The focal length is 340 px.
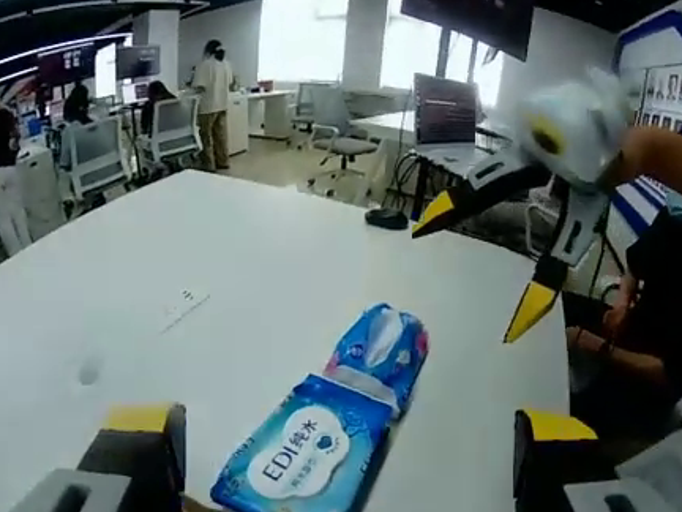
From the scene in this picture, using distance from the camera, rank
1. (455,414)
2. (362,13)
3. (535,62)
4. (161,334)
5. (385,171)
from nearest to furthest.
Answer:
(455,414)
(161,334)
(385,171)
(535,62)
(362,13)

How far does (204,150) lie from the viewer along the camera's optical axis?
3142mm

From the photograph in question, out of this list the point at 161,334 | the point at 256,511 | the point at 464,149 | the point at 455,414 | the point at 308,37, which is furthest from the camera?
the point at 308,37

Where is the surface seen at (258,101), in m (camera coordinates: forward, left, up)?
(4.143, 1.153, 2.113)

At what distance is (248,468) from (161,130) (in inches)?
111.09

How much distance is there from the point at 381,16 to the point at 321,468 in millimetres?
4772

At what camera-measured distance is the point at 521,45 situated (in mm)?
852

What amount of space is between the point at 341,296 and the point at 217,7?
6.193m

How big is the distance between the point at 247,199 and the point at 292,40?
452.5cm

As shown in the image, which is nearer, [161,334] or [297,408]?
[297,408]

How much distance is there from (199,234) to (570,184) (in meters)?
0.678

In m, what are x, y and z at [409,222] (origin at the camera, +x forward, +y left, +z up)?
(0.787, -0.165, 0.081)

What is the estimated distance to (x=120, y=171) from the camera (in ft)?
6.928

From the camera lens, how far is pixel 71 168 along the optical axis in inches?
68.16

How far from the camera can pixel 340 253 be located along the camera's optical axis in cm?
64.3

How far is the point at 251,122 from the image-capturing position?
166.42 inches

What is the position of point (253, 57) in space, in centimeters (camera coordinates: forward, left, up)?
(447.3, 141.0, 312.8)

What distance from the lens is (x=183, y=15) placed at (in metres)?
4.484

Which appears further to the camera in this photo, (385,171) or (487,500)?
(385,171)

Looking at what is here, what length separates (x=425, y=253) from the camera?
2.166 ft

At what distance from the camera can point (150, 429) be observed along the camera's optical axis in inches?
3.23

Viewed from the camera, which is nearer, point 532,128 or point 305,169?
point 532,128

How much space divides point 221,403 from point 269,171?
328.0cm
